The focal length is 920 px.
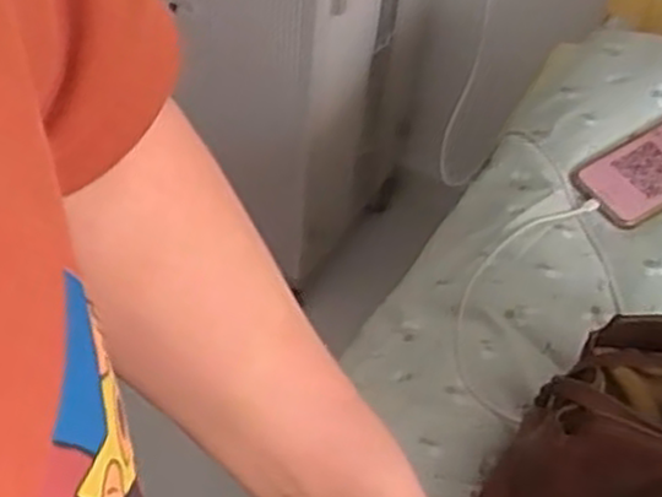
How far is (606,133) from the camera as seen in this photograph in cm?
98.5

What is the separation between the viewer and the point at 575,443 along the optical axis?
0.605m

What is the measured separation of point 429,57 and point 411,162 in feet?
0.769

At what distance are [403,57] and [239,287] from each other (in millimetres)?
1174

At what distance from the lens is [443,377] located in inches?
30.25

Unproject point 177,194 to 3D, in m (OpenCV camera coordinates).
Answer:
(-0.053, -0.019, 0.317)

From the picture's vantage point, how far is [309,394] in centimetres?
34.7

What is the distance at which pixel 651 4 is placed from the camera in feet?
3.888

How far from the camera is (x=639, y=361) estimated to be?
25.60 inches

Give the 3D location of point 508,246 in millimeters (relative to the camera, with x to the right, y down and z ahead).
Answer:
(162, -2, 852)

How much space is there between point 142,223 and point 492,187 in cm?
67.5

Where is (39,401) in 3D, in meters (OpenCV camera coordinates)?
(-0.058, 0.030, 0.179)

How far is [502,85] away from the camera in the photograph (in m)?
1.457

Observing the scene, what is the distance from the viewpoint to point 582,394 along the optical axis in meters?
0.621

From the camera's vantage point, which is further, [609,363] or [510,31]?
[510,31]

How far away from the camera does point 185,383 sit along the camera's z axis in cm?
33.3

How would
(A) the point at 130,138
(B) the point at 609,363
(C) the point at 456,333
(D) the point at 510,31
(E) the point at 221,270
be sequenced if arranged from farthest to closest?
(D) the point at 510,31, (C) the point at 456,333, (B) the point at 609,363, (E) the point at 221,270, (A) the point at 130,138

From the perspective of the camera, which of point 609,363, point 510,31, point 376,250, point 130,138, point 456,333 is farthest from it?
point 376,250

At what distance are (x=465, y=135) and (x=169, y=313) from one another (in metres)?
1.235

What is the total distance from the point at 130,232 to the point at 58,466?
0.446 feet

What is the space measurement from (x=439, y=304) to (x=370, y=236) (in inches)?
33.05

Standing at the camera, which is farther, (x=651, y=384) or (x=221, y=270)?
(x=651, y=384)

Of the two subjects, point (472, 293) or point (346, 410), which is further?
point (472, 293)
